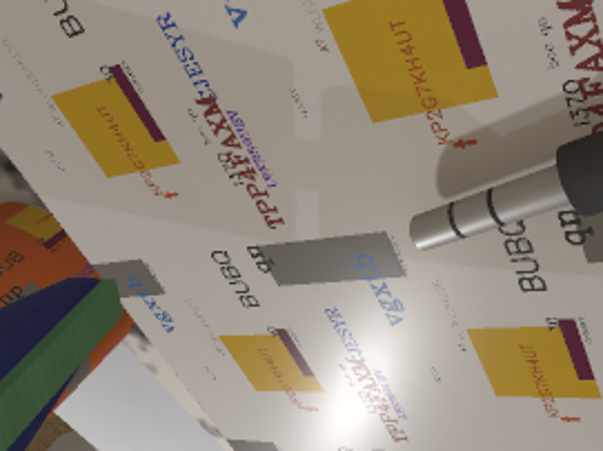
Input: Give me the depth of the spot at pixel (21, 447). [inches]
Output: About 3.3 inches
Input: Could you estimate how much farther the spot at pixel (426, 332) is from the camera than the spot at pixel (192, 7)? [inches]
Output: About 0.9 inches
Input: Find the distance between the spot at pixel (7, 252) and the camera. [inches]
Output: About 8.3 inches
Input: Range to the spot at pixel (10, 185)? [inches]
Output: About 9.2 inches
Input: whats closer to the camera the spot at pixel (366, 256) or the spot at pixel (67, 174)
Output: The spot at pixel (366, 256)
